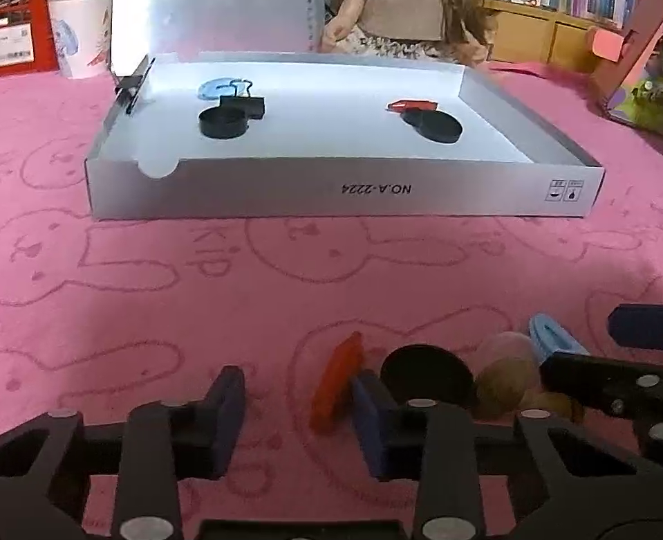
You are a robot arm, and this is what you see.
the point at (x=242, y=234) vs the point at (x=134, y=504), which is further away I think the point at (x=242, y=234).
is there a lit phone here No.
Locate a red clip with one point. (x=336, y=389)
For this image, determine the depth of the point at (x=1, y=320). It's roughly 18.2 centimeters from the lens.
